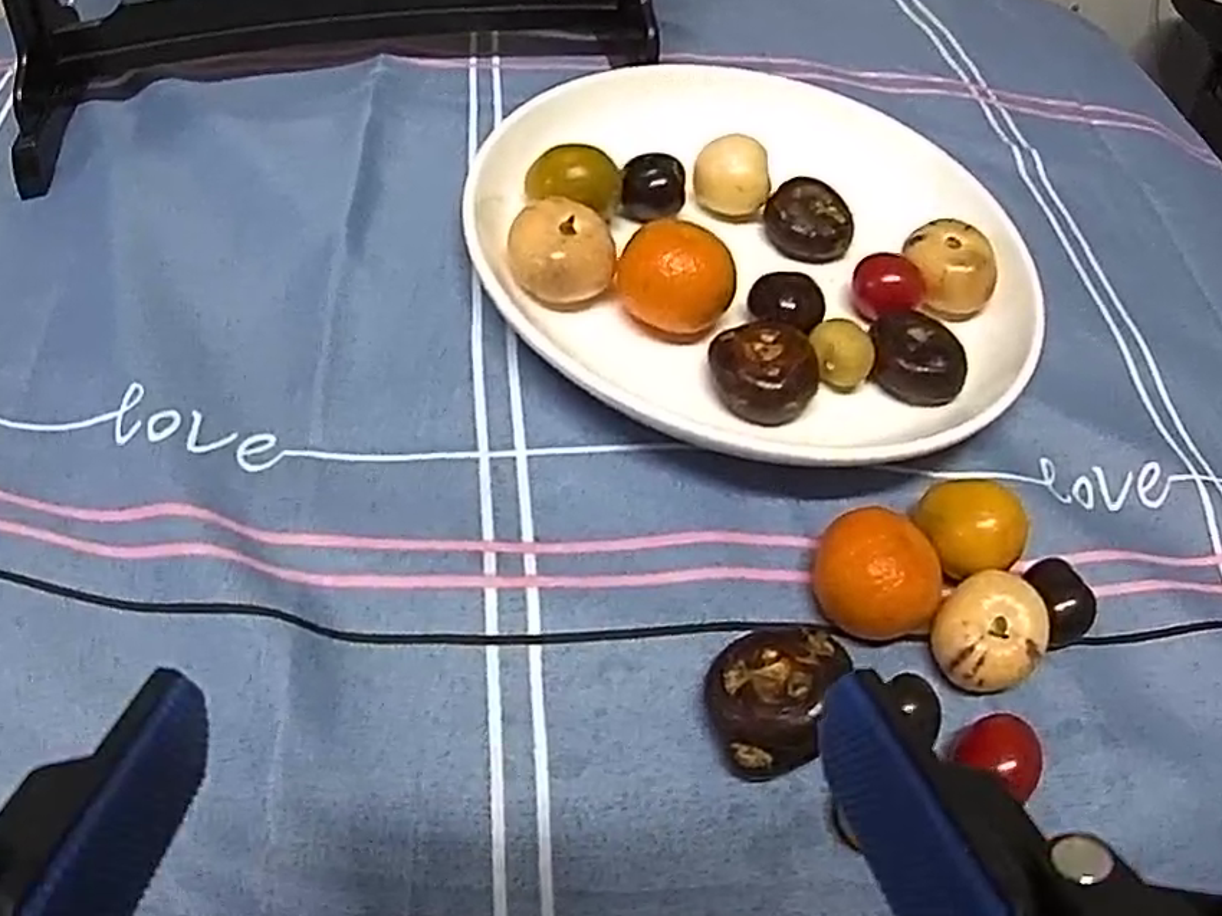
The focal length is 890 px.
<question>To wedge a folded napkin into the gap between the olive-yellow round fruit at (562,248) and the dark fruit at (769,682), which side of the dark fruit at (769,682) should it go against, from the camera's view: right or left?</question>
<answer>Left.</answer>
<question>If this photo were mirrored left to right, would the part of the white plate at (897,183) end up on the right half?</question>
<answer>No.</answer>
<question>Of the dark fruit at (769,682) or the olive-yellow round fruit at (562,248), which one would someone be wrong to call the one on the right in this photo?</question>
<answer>The olive-yellow round fruit.</answer>
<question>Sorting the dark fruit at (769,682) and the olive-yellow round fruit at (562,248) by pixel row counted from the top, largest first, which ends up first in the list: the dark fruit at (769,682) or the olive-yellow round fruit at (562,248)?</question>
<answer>The dark fruit.</answer>
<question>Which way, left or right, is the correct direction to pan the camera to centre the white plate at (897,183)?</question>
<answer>Right.</answer>
